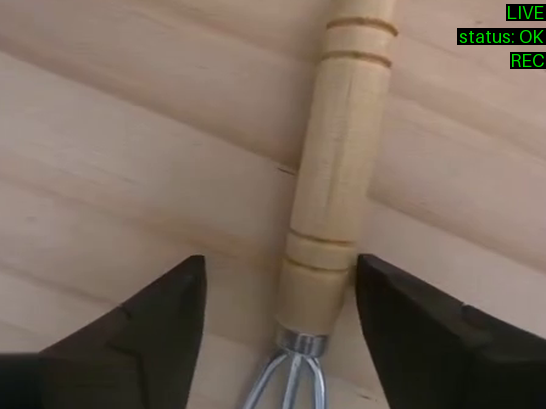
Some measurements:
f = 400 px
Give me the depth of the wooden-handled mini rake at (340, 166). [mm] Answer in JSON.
{"result_mm": 94}

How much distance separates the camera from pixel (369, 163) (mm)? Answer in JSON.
{"result_mm": 96}

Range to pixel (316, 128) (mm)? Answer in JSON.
{"result_mm": 95}

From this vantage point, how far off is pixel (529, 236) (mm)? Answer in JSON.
{"result_mm": 117}

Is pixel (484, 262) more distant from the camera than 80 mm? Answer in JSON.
{"result": true}

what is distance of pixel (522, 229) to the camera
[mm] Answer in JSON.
{"result_mm": 117}

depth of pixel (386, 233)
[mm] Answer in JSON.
{"result_mm": 113}

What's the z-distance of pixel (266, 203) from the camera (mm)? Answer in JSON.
{"result_mm": 108}

